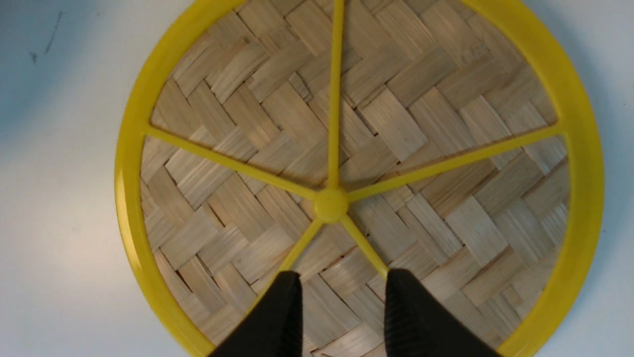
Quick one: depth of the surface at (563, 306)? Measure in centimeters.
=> Depth: 18.5 centimeters.
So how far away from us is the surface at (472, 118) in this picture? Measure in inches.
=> Estimated at 7.2 inches.
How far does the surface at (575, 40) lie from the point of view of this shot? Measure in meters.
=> Around 0.193 meters.
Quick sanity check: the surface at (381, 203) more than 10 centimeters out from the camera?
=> yep
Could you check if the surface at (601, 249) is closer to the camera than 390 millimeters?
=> yep
